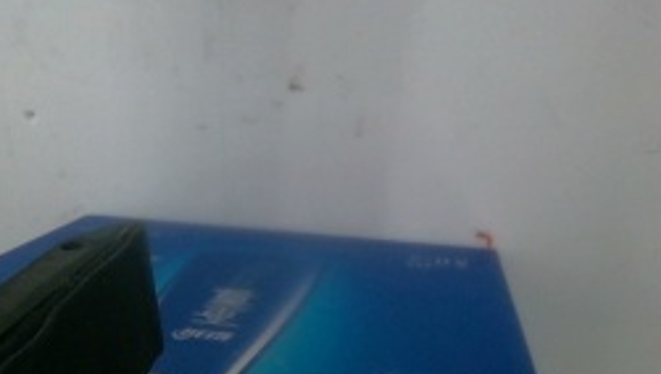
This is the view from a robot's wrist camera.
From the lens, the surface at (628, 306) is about 32.3 cm away.
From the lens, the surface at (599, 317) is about 32.7 cm away.
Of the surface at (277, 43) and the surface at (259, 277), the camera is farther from the surface at (277, 43).
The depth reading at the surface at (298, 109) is 32.1 cm.
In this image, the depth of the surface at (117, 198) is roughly 35.1 cm.
